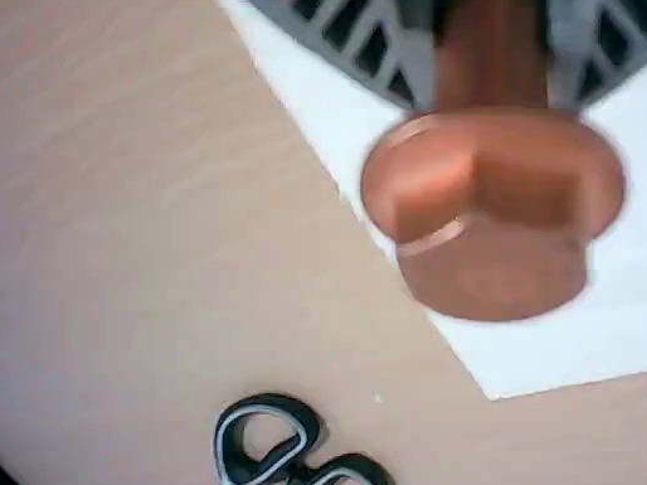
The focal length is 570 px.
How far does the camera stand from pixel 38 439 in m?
0.258

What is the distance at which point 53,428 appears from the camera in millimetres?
259

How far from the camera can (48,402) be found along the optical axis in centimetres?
25.9

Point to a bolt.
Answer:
(491, 205)

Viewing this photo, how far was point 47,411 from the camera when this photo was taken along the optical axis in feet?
0.851

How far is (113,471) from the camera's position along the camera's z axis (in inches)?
10.31
